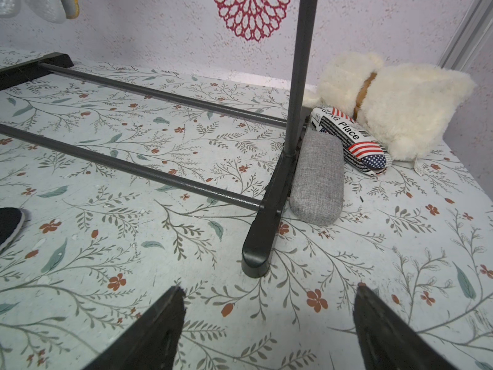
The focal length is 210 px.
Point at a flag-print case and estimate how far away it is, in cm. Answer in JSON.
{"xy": [353, 137], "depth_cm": 31.6}
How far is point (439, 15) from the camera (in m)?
0.43
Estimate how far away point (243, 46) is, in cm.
51.8
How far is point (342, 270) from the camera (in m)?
0.21
